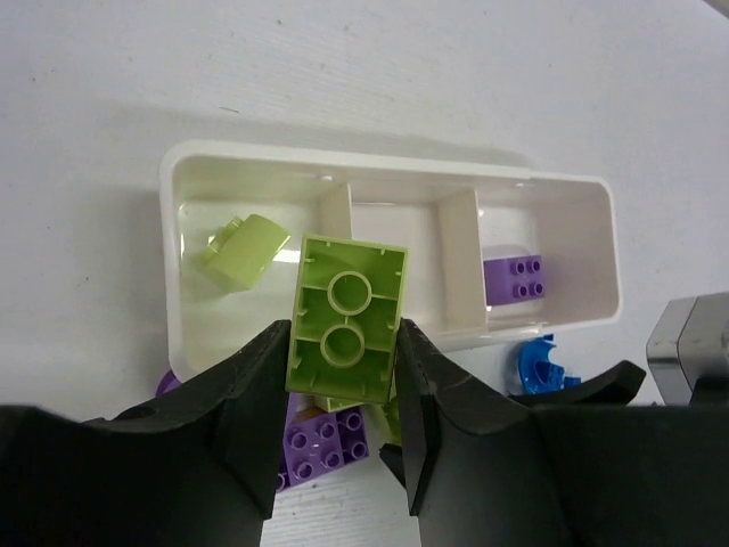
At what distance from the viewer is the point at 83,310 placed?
20.7 cm

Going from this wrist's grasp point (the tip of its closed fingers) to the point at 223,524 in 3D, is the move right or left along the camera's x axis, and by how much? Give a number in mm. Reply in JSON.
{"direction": "left", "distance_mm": 19}

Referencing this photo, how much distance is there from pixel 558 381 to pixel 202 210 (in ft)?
0.891

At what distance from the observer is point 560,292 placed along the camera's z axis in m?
0.338

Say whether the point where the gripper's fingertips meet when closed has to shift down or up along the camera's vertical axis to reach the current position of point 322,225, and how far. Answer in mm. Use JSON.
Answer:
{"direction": "up", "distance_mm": 48}

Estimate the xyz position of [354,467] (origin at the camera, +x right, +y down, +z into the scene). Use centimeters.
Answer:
(-0.8, 11.3, 26.8)

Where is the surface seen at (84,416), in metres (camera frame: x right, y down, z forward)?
(-0.131, 0.063, 0.204)

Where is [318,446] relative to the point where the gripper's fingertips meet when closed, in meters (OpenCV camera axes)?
(-0.020, 0.072, 0.087)

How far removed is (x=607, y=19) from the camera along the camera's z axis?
1.377 feet

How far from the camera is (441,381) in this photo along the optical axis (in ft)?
0.298

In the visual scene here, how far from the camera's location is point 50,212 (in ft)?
0.664

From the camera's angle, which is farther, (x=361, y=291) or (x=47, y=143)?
(x=47, y=143)

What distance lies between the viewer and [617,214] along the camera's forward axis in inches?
16.04

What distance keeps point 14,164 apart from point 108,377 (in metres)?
0.105

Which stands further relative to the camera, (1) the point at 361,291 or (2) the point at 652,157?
(2) the point at 652,157

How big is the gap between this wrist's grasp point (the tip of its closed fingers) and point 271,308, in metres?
0.107

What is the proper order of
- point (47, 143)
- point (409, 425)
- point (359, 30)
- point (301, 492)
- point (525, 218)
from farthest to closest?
point (525, 218), point (359, 30), point (301, 492), point (47, 143), point (409, 425)

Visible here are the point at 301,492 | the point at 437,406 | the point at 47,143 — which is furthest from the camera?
the point at 301,492

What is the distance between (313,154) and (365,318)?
9.9 centimetres

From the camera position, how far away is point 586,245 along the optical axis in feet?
1.046

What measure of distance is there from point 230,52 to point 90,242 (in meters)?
0.127

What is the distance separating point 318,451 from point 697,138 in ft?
1.724

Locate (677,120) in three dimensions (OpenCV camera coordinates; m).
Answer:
(0.329, -0.170, 0.469)

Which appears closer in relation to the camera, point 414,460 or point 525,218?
point 414,460

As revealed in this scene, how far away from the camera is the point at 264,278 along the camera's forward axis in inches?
9.65

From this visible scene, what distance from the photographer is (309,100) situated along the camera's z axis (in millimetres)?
267

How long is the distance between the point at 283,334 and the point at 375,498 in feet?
0.627
